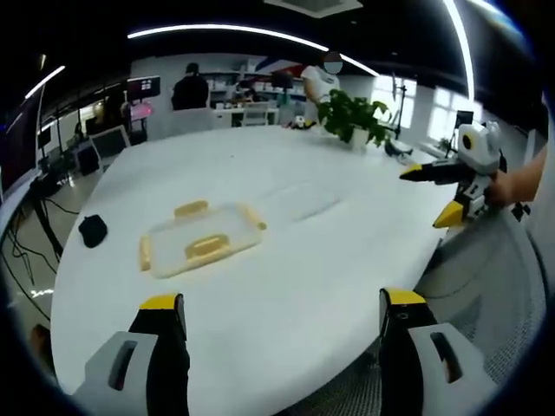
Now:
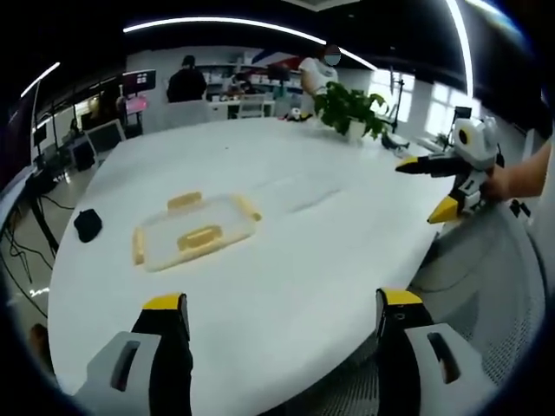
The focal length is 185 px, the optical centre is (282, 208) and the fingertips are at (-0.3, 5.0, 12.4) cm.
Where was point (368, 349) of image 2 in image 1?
[371, 355]
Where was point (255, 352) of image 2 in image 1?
[258, 358]
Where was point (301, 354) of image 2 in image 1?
[303, 361]
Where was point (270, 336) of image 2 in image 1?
[274, 343]
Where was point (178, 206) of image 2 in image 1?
[185, 214]
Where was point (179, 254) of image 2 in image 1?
[187, 262]
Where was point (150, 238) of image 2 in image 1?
[157, 246]
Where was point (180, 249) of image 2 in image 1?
[188, 257]
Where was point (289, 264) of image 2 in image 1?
[294, 273]
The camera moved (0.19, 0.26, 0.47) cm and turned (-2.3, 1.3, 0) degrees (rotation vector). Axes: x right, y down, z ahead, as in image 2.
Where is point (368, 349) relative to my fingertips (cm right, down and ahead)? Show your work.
Same point in image 1: (371, 355)
Lens distortion: too large to triangulate
Depth by eye ~ 13.4 cm
Right of the camera ~ 9.0 cm
Down from the camera ~ 14.8 cm
Offset = (right, down, depth) - fingertips = (9.0, 14.8, 13.4) - (-0.3, 5.0, 12.4) = (9.3, 9.8, 1.0) cm
Would closing now pinch that exact spot? no
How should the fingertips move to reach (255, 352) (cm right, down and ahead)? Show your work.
Same point in image 1: (258, 358)
Lens distortion: too large to triangulate
Depth by eye ~ 13.2 cm
Right of the camera ~ -2.5 cm
Down from the camera ~ 13.4 cm
Offset = (right, down, depth) - fingertips = (-2.5, 13.4, 13.2) - (-0.3, 5.0, 12.4) = (-2.2, 8.4, 0.8) cm
Would closing now pinch that exact spot? no
